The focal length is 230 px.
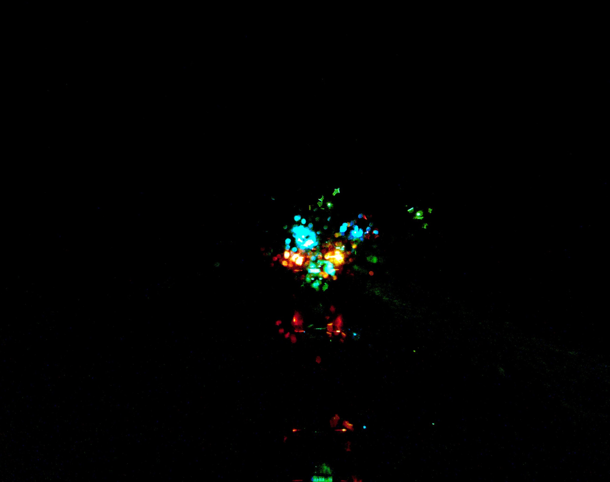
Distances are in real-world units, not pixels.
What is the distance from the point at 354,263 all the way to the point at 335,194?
37224mm

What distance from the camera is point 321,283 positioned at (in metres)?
7.29

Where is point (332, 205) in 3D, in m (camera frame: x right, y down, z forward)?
(4.99, -7.03, 48.13)

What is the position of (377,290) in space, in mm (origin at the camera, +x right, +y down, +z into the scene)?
(1997, 1453, 6676)

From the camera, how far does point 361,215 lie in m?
25.2

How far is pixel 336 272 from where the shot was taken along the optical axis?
736 cm

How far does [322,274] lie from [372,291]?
162cm

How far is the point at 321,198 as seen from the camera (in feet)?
163

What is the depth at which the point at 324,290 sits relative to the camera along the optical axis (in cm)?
725

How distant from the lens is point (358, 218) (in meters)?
25.3

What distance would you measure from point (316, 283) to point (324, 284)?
704 millimetres

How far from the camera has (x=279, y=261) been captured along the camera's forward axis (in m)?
19.5

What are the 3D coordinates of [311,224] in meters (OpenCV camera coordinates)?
(0.57, -3.20, 48.84)

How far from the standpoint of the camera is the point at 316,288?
7.25 metres

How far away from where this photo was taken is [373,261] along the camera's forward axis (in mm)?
13470

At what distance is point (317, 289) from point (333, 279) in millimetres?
598
